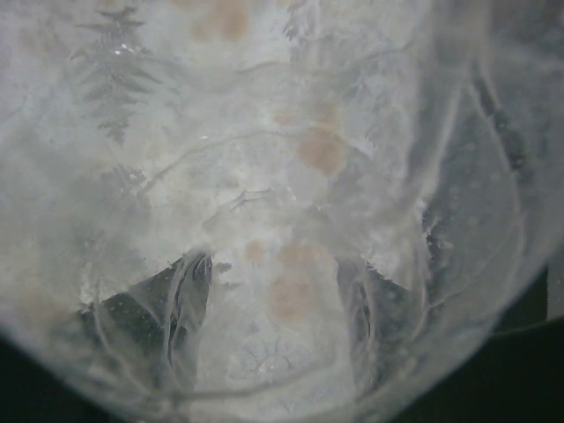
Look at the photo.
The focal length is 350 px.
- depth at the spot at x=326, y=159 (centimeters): 36.3
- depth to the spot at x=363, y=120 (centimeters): 36.9
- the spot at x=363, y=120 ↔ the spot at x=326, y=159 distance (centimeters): 5.9
